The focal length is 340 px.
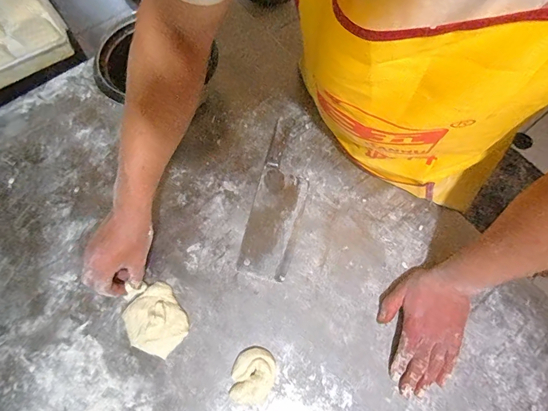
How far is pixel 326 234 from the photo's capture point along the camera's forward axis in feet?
1.710

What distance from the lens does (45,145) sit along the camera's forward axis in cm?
57.5

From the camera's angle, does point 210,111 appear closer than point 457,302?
No

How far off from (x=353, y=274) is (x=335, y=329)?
0.275ft

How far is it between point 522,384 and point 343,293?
0.264 meters

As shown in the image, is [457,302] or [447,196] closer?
[457,302]

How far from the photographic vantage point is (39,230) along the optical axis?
0.518 metres

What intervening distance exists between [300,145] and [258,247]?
19.4 centimetres

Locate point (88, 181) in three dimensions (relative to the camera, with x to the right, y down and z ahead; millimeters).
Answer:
(-305, -40, 550)

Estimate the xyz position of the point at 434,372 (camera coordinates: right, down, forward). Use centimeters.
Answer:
(21.1, 22.0, 44.1)

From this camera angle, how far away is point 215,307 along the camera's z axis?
48.1cm

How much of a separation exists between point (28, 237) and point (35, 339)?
0.498 feet

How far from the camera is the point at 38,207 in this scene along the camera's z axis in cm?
53.4

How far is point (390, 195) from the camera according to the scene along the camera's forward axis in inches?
21.66

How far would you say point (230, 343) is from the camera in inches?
18.38

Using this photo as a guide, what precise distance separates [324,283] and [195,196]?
245 millimetres

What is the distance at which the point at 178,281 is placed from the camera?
1.616 feet

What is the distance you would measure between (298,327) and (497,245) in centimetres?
27.0

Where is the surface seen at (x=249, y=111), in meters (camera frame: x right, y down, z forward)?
(-0.045, -0.169, 0.602)

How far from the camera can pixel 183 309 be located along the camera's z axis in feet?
1.569
